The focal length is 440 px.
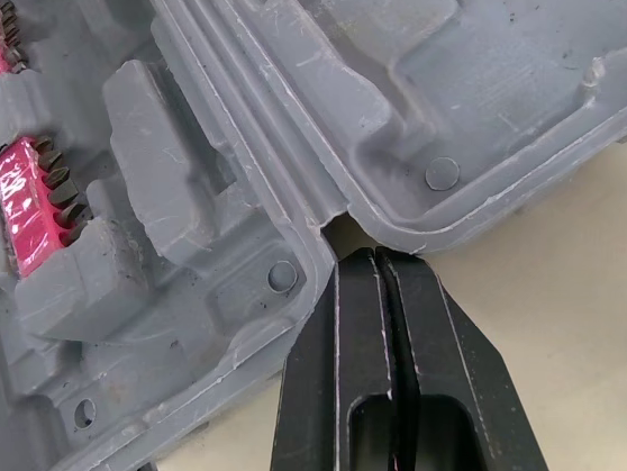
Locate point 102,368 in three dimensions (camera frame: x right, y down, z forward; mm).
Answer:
(-58, 37, 124)

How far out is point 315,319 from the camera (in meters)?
0.071

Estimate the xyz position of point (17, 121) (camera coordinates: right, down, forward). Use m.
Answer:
(-0.093, -0.036, 0.142)

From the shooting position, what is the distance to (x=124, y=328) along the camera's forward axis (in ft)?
0.399

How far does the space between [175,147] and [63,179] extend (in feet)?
0.156

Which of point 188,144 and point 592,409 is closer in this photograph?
point 592,409

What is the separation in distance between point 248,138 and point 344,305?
0.157 feet

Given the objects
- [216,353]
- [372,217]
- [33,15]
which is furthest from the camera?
[33,15]

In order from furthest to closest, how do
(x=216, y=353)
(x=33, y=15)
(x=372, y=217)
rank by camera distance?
1. (x=33, y=15)
2. (x=216, y=353)
3. (x=372, y=217)

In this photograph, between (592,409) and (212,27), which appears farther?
(212,27)

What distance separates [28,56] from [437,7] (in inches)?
5.83

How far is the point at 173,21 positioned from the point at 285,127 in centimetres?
5.0

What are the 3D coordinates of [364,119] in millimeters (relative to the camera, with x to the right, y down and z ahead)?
(11, -25, 94)

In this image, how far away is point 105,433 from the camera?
0.369ft

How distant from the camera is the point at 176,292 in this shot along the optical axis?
11.8 centimetres

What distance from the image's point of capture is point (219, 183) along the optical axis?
114mm

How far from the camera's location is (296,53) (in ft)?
0.349

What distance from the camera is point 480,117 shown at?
9.7cm

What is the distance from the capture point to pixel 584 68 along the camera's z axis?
8.9cm

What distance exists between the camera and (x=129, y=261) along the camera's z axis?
0.392ft

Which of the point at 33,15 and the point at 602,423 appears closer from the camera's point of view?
the point at 602,423

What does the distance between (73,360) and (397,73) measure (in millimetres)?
117
